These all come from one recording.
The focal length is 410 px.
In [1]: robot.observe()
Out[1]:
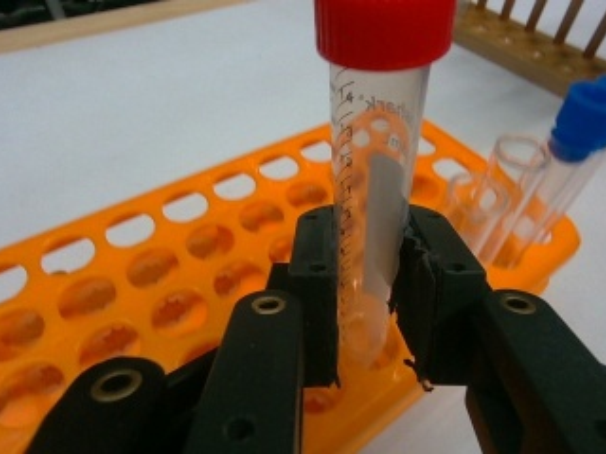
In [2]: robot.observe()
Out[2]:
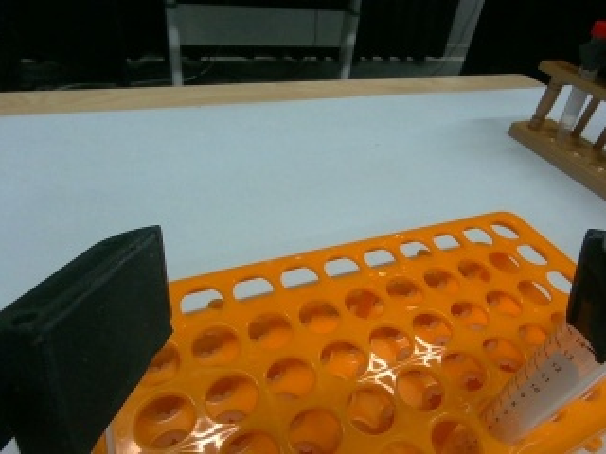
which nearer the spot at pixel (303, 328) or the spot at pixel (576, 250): spot at pixel (303, 328)
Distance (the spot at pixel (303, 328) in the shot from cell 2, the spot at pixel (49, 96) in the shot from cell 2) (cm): 42.2
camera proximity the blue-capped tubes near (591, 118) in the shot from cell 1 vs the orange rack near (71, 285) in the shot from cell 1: blue-capped tubes
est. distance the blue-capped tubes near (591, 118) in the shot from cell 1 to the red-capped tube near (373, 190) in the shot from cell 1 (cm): 7.6
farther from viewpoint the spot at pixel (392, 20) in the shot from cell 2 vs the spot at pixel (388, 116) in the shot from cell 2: spot at pixel (392, 20) in the shot from cell 2
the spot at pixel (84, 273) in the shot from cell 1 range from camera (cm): 14.9
